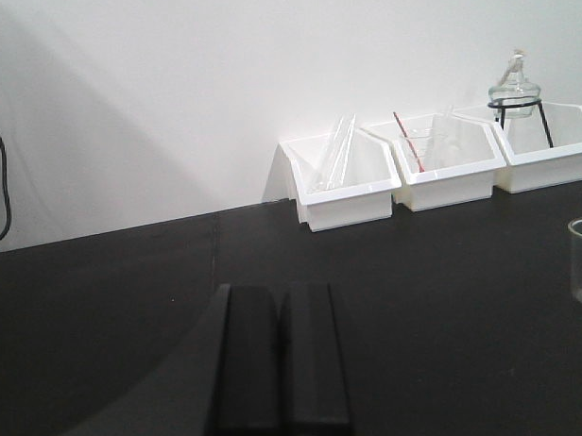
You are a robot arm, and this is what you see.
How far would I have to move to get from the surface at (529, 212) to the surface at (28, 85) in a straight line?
Around 80.5 cm.

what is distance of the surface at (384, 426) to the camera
Around 7.3 cm.

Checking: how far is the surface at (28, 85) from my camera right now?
Around 77.1 cm.

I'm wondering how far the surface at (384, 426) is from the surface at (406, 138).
Around 84.0 cm.

